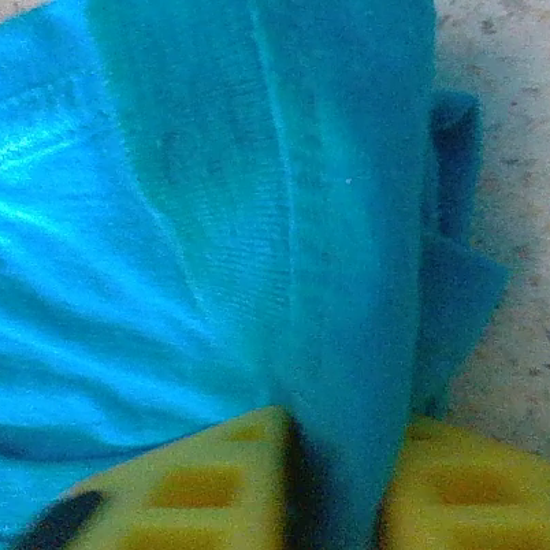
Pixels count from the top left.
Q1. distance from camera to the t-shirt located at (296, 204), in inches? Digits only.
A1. 3.0

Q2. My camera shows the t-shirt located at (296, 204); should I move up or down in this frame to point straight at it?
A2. up

